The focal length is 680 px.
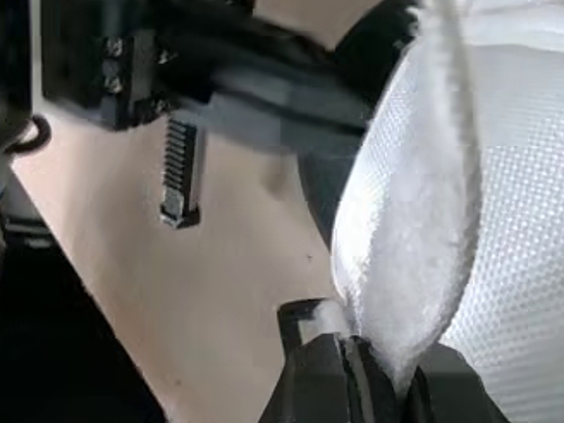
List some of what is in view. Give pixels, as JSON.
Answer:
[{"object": "white strap", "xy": [430, 129]}]

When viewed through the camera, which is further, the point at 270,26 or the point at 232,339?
the point at 232,339

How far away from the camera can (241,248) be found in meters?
0.272

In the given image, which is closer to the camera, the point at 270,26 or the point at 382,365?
the point at 382,365

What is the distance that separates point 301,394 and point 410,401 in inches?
0.45

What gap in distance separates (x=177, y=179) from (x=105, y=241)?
0.163m

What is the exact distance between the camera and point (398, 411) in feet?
0.226

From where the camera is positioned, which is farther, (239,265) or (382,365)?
(239,265)

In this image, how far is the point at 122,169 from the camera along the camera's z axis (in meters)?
0.352

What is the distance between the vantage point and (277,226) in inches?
10.01

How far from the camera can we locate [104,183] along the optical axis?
368mm

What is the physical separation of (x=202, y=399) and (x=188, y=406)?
0.013 metres

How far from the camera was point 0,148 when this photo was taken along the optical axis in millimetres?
173

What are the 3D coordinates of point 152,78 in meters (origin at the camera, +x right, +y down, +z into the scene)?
(-0.035, -0.036, 0.191)

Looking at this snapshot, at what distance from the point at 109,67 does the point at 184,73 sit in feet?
0.065

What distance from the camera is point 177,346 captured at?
0.308 meters

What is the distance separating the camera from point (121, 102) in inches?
7.35

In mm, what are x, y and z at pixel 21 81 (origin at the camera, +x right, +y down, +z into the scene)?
(-66, -33, 180)
